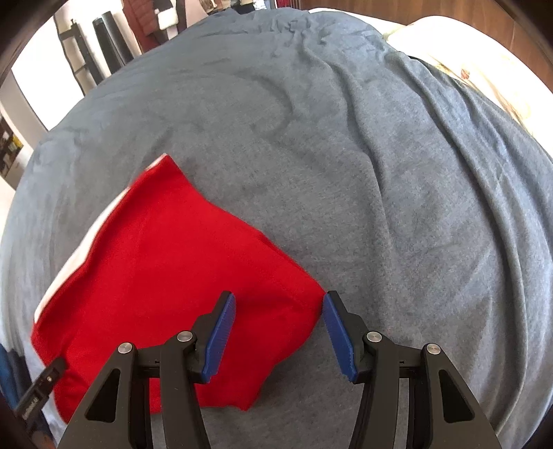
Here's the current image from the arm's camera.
Q1. In three-dimensional space, how far apart are the spot at [239, 67] and the spot at [197, 357]? Reply in plain English.
A1. The actual distance between the spot at [239, 67] and the spot at [197, 357] is close to 17.0 inches.

Q2. In three-dimensional space, how far apart are the spot at [297, 132] and the spot at [347, 132]? Reply in plain English.
A2. The actual distance between the spot at [297, 132] and the spot at [347, 132] is close to 2.0 inches.

Q3. In three-dimensional space, how far apart are the spot at [410, 104] and the spot at [366, 356]? Reply in plain English.
A3. The actual distance between the spot at [410, 104] and the spot at [366, 356] is close to 11.7 inches.

Q4. Tell me which of the spot at [197, 357] and the spot at [297, 132] sits nearer to the lens. Reply in plain English.
A4. Comparing the spot at [197, 357] with the spot at [297, 132], the nearer to the camera is the spot at [197, 357].

Q5. From this vantage point, how far off is the spot at [213, 111]? Reply in plain English.
A5. Along the camera's viewing axis, the spot at [213, 111] is 9.4 inches out.

Q6. From where the camera stands, is the spot at [239, 67] or the spot at [366, 356] closer? Reply in plain English.
A6. When the spot at [239, 67] and the spot at [366, 356] are compared by distance to the camera, the closer is the spot at [366, 356].

Q7. What's the z-distance of the spot at [347, 132] from the camera? Reply in plain English.
A7. The camera is separated from the spot at [347, 132] by 7.4 inches.

Q8. Depth estimate for the spot at [410, 104], please. Reply in plain English.
A8. From where the picture was taken, the spot at [410, 104] is about 8.1 inches away.

